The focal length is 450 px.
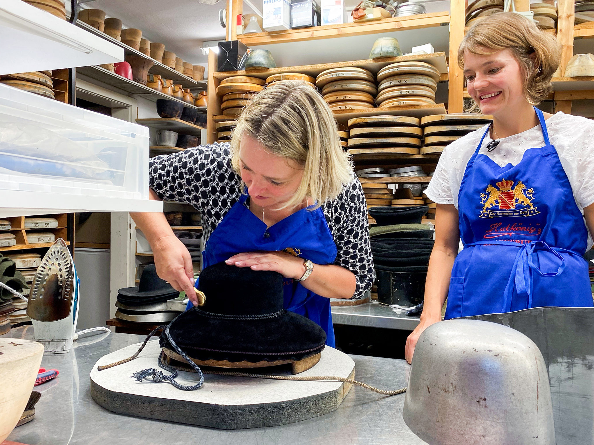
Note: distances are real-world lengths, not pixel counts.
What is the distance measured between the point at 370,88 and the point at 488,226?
159cm

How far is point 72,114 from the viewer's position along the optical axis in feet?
2.04

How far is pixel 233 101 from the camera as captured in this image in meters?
2.94

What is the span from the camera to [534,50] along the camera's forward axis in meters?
1.30

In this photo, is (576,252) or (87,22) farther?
(87,22)

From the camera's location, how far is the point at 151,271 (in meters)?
2.29

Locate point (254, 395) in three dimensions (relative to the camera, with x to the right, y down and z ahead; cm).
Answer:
(-7, 29, 75)

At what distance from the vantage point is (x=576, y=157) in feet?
4.06

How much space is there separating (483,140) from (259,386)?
3.50 feet

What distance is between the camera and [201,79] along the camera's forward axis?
5.84m

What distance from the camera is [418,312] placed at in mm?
2002

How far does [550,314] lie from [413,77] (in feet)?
7.16

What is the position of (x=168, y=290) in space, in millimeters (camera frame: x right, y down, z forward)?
(-637, 338, 2262)

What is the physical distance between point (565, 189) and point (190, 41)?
5634mm

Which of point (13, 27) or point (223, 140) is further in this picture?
point (223, 140)

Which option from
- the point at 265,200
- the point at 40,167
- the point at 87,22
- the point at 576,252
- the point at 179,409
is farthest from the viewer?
the point at 87,22

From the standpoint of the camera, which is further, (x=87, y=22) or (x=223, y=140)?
(x=87, y=22)

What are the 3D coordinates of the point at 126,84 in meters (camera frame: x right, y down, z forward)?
(-1.71, -1.39, 4.58)

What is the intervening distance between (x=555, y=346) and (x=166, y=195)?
40.8 inches

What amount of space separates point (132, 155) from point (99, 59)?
0.19 meters

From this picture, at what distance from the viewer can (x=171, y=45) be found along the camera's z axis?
19.8 feet

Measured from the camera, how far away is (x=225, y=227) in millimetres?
1108

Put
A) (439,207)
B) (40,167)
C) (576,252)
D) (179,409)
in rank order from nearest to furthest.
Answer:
(40,167)
(179,409)
(576,252)
(439,207)
